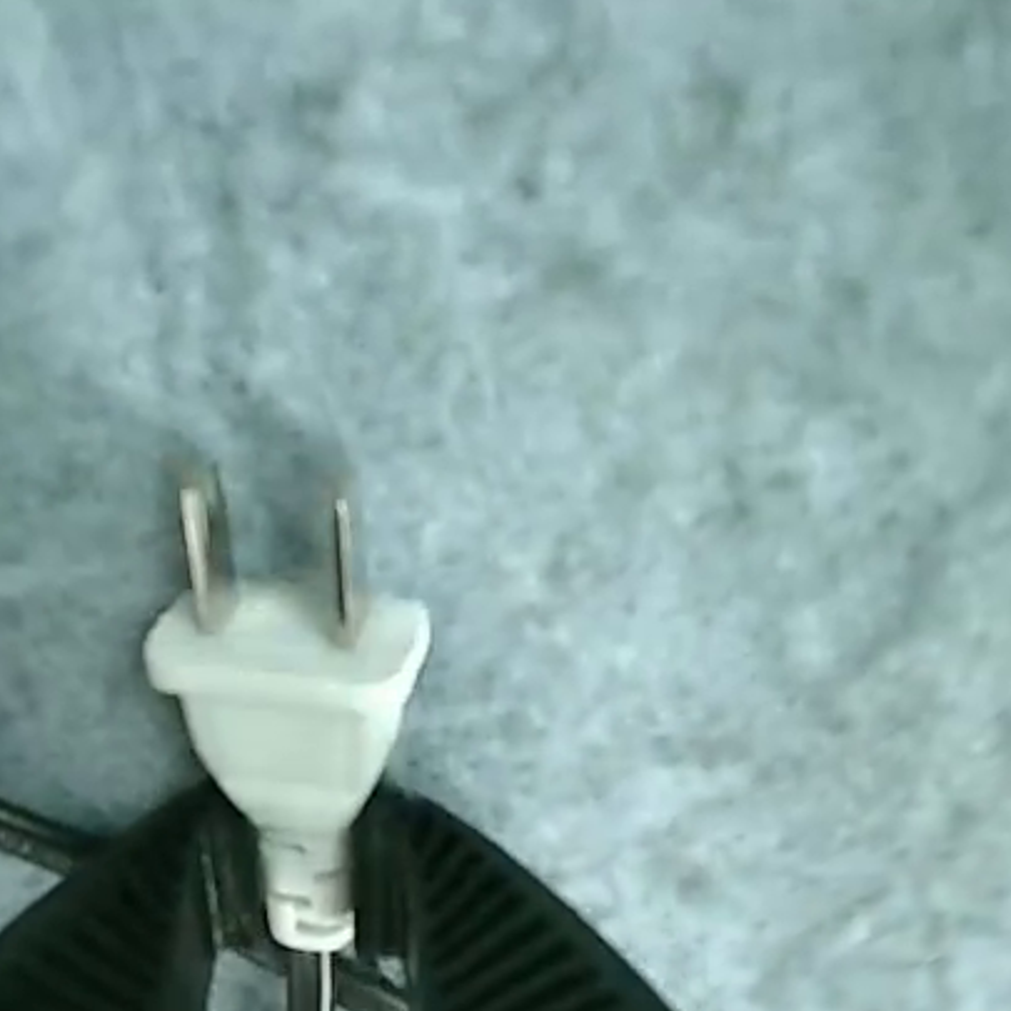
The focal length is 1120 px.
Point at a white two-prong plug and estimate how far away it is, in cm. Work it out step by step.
Location: (288, 687)
Edges: (152, 683), (394, 743)
Size in the image = √((394 - 152)² + (743 - 683)²) = 249 px
True size ≈ 2.2 cm
Distance from the camera = focal length · true size / size in the image = 1120 · 2.2 / 249 = 9.9 cm
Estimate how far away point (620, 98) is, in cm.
8.8
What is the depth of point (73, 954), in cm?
9.2
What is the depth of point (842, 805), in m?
0.12
